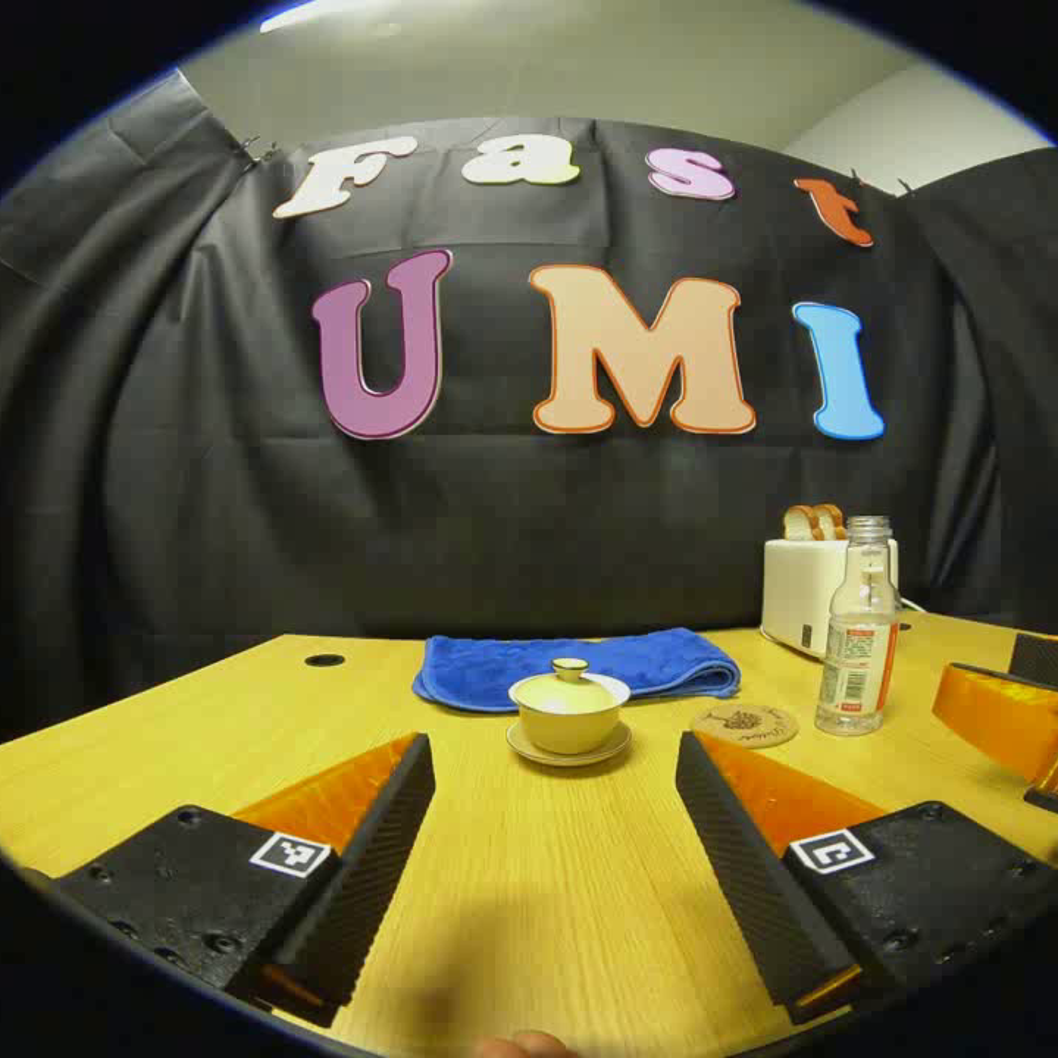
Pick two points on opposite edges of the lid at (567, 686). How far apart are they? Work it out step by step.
Actual size ≈ 5.8 cm
Edges: (515, 686), (601, 686)
Apparent size = 601 − 515 = 86 px
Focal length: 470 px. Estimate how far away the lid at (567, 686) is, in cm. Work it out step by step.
Depth = focal length × actual size ÷ apparent size = 470 × 5.8 ÷ 86 = 31.7 cm
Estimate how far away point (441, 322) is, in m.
0.630
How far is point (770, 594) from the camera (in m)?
0.613
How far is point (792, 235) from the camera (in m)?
0.641
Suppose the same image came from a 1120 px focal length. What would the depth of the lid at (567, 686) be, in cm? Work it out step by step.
Depth = focal length × actual size ÷ apparent size = 1120 × 5.8 ÷ 86 = 75.5 cm
